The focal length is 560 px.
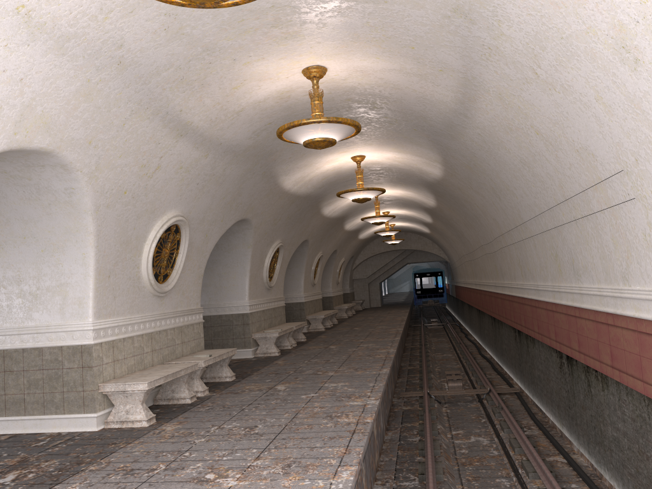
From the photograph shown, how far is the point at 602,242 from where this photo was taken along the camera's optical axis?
18.1ft

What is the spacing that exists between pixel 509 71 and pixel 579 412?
15.8ft

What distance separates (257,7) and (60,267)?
3.71m

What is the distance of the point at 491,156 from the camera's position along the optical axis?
25.9 feet

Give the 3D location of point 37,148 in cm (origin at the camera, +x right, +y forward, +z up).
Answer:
(-256, 502, 85)

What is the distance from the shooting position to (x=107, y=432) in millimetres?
6279

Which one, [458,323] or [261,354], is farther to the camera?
[458,323]

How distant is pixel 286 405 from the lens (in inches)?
276

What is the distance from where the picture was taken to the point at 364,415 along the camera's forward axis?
243 inches

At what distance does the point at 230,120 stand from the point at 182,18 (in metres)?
2.45

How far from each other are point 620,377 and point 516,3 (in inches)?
145

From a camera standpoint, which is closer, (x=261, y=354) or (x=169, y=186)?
(x=169, y=186)

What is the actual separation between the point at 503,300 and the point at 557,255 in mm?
5775

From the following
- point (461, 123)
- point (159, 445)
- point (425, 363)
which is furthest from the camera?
point (425, 363)

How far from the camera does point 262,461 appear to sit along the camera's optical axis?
4.79m

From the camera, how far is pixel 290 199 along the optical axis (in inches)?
494

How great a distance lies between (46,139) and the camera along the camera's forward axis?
5.02m

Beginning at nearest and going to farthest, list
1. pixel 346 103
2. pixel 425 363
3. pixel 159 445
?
1. pixel 159 445
2. pixel 346 103
3. pixel 425 363

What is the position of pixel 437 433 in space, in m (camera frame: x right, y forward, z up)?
(1.74, 8.83, -2.96)

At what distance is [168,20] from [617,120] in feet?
12.2

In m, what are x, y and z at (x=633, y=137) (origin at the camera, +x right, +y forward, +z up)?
(2.20, 4.04, 0.76)

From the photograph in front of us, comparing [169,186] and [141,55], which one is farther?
[169,186]

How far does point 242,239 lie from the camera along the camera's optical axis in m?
12.0
